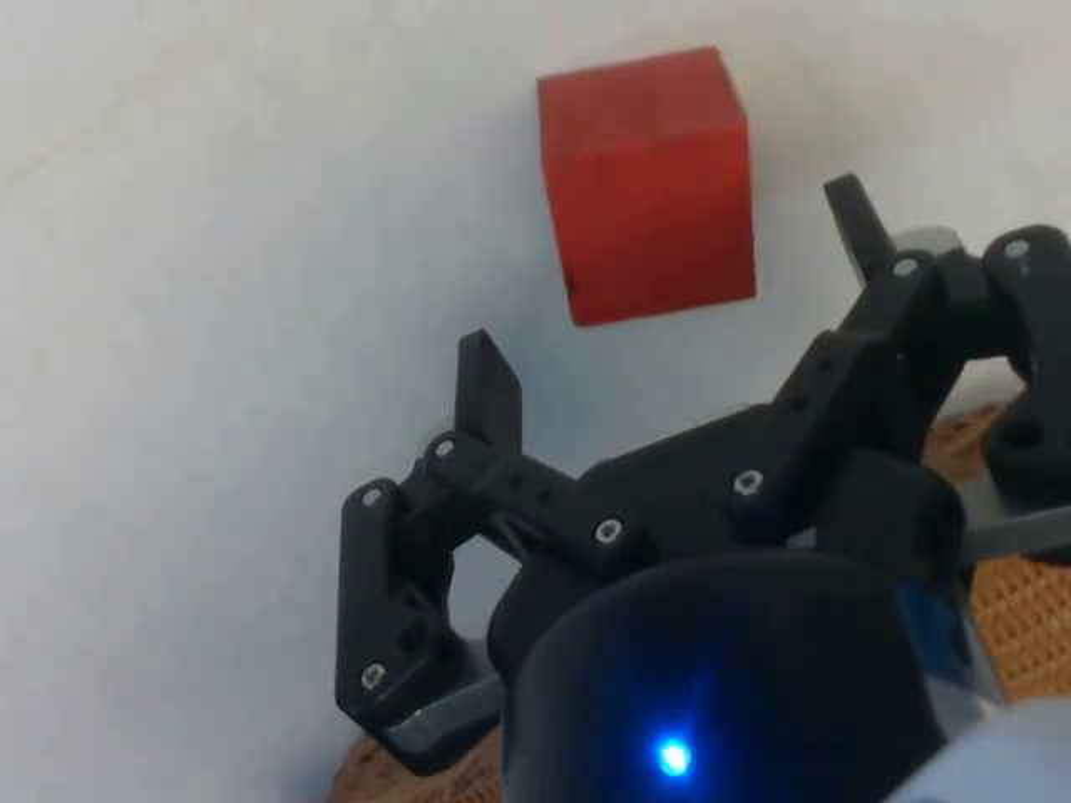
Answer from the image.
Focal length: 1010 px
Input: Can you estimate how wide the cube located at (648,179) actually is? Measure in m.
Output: 0.047 metres or so.
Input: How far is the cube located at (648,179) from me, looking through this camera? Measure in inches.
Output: It's 9.4 inches away.
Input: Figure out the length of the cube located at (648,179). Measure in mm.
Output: Approximately 67 millimetres.
